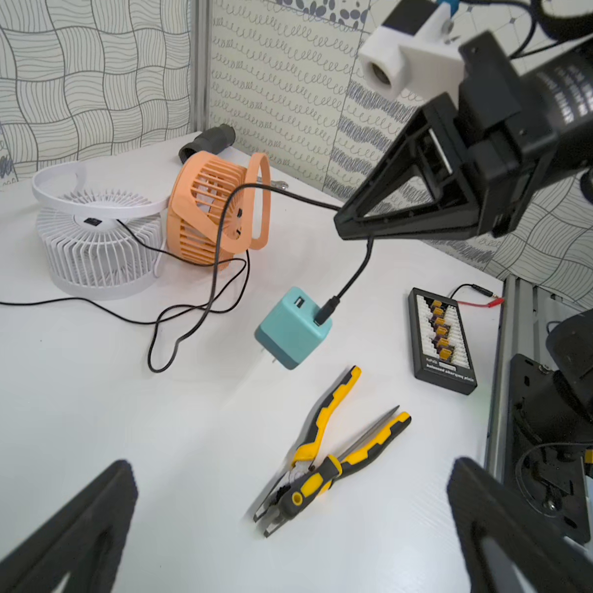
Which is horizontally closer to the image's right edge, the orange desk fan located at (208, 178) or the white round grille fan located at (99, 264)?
the orange desk fan
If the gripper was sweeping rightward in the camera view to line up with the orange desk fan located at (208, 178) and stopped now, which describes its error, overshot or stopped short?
overshot
